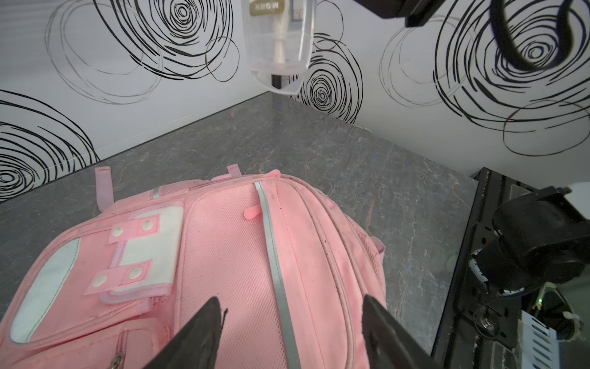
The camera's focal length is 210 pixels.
Vertical direction in the photo, the grey strip at column 293, row 355 to the bag at column 250, row 240: up.
Side of the bag at column 250, row 240 the gripper is on (as seen in the image): right
